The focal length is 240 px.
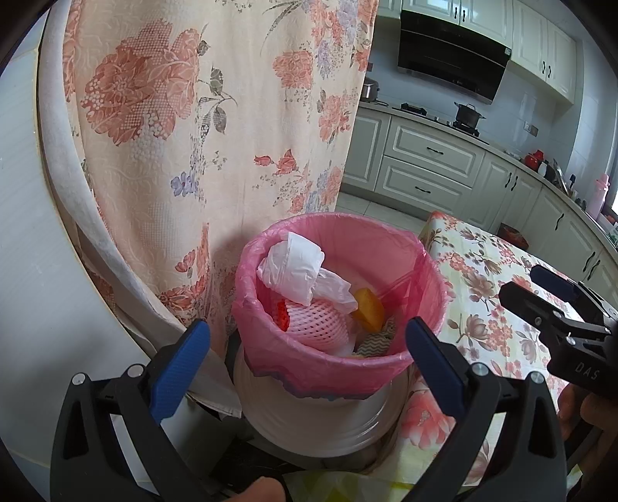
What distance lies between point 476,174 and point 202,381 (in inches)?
74.32

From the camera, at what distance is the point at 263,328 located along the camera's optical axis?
0.630ft

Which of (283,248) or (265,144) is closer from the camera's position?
(283,248)

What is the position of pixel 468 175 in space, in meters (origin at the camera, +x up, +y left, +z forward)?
(0.576, -1.168, 1.371)

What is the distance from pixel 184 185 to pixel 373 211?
1.720m

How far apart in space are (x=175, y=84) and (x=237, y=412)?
37.9 centimetres

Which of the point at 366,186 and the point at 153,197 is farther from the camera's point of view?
the point at 366,186

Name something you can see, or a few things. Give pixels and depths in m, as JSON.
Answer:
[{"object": "floral curtain", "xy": [217, 135], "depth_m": 0.221}]

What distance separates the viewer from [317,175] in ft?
1.719

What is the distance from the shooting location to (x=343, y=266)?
0.398 m

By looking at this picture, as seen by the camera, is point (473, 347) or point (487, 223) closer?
point (473, 347)

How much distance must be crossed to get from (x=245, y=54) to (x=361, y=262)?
0.345 meters

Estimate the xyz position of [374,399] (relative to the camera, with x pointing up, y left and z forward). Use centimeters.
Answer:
(-23.2, -10.7, 31.9)

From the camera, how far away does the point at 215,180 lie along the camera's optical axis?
248mm

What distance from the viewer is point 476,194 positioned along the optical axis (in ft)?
4.631

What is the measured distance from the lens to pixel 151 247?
0.165m

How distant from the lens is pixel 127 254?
157 millimetres

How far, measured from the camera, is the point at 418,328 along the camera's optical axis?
0.313ft
